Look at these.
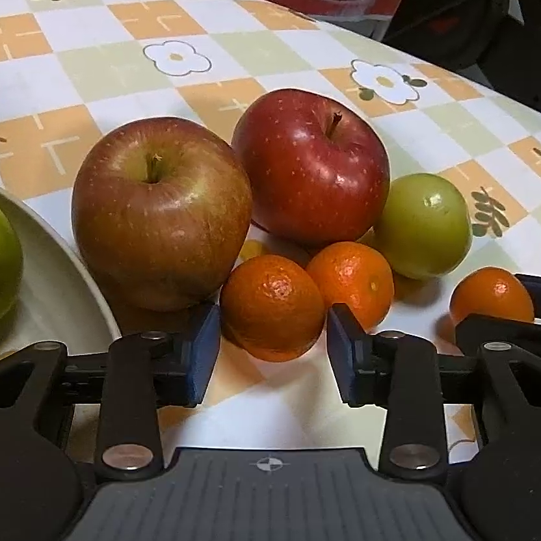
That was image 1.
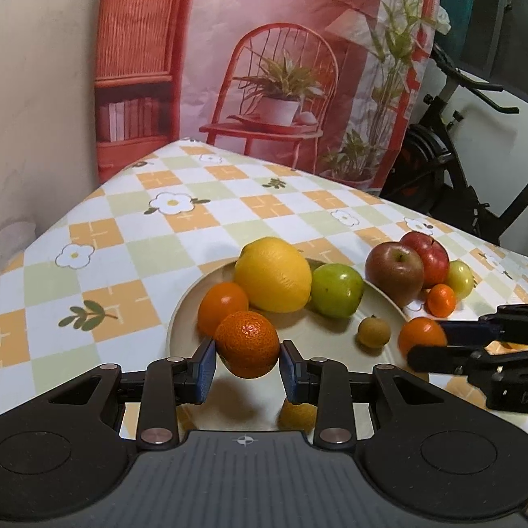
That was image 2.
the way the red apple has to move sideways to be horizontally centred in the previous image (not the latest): right.
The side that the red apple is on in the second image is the right.
